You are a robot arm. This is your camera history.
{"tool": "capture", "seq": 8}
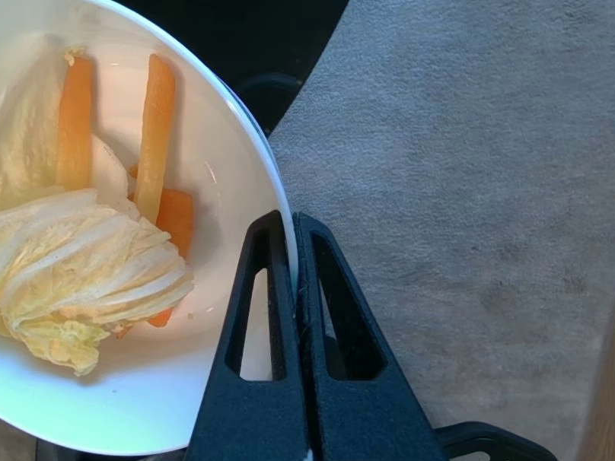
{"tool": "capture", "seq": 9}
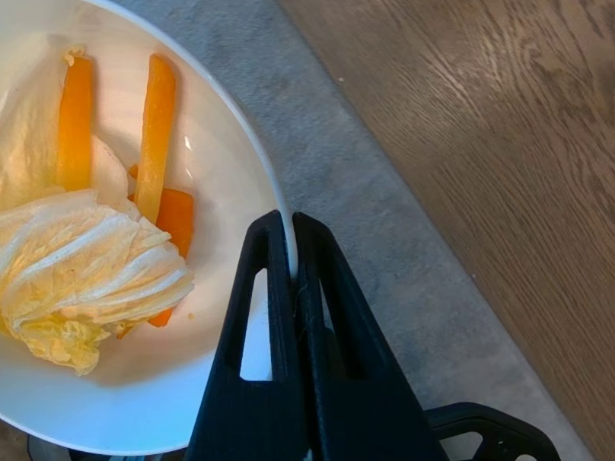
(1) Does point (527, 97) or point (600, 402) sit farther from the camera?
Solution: Point (600, 402)
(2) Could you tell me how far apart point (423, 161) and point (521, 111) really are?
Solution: 14.5 centimeters
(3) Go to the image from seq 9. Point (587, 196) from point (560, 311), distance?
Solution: 18.8 centimeters
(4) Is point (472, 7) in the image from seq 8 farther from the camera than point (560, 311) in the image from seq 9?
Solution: No
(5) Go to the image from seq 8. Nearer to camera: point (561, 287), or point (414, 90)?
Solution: Point (414, 90)
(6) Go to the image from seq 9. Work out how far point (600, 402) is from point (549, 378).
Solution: 11.1 centimeters
